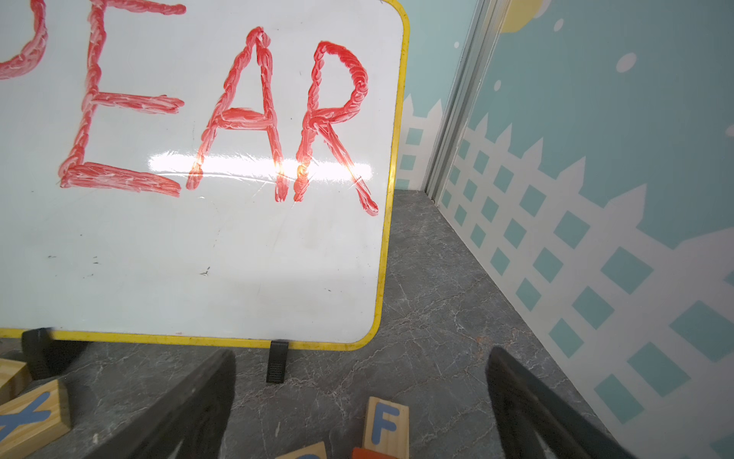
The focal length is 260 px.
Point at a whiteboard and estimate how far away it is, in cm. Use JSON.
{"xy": [138, 257], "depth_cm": 18.4}
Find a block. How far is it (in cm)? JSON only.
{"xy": [385, 438], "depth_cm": 16.7}
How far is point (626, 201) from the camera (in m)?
0.24
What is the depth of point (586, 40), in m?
0.28
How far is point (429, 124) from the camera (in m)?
0.49
